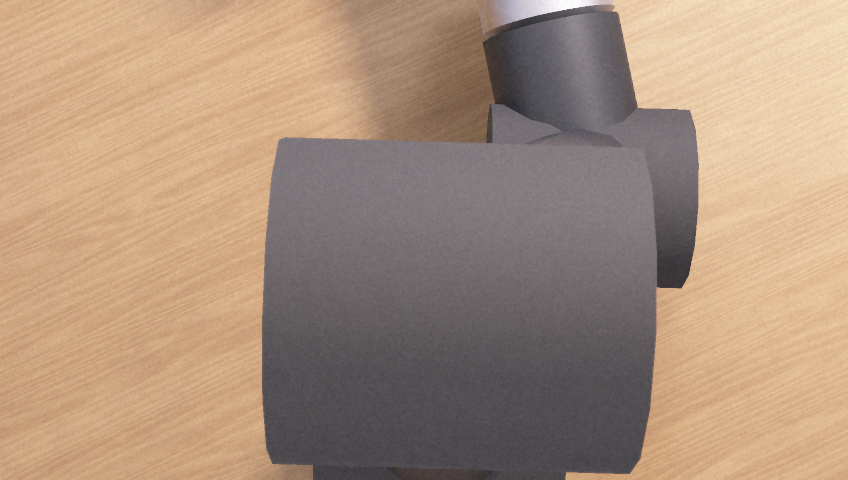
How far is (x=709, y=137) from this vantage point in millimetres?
703

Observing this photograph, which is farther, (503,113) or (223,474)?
(223,474)

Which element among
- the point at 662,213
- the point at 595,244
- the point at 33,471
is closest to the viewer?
the point at 595,244

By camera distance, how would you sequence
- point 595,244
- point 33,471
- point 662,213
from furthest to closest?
point 33,471
point 662,213
point 595,244

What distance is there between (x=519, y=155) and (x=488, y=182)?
0.047 ft

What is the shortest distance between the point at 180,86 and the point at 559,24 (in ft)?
0.629

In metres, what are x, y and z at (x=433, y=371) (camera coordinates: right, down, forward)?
(0.002, 0.027, 0.316)

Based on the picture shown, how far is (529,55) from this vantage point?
2.000 feet

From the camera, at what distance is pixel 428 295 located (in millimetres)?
314

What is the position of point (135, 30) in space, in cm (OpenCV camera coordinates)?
(-13.2, -9.6, 70.8)

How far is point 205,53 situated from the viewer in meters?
0.706

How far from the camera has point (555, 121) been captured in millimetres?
608

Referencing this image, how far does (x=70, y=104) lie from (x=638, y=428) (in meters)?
0.443

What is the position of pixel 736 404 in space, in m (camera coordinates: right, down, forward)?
(0.139, 0.073, 0.687)

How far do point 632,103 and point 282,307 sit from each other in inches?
13.15

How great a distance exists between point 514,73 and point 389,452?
0.308m

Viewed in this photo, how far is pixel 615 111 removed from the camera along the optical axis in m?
0.611

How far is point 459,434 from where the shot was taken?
0.326 m

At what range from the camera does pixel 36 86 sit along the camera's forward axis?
0.704 m

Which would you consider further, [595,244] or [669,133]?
[669,133]

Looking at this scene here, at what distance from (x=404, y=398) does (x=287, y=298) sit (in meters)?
0.032

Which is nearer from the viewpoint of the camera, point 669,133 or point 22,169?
point 669,133

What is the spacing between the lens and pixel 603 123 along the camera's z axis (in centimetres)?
60.8
